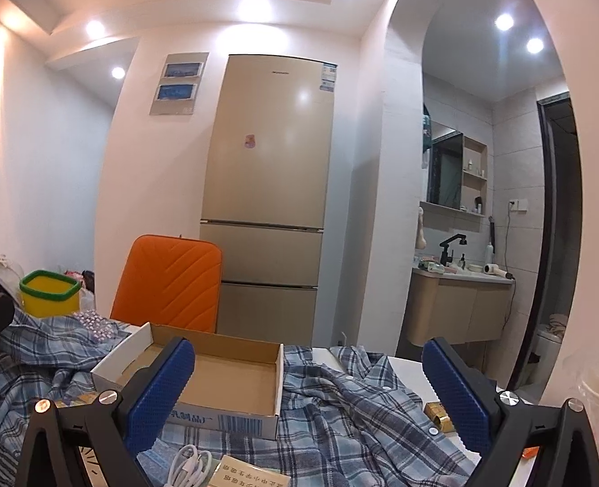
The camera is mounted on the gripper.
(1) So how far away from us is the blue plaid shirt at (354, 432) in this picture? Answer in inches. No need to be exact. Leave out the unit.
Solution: 10
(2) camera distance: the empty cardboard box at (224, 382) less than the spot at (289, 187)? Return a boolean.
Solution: true
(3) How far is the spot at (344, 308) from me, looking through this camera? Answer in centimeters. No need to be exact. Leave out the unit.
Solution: 154
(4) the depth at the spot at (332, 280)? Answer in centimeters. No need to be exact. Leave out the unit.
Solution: 172
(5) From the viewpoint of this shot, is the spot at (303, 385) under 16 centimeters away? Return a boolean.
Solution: false
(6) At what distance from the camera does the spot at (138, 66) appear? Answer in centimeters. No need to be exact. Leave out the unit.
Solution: 145
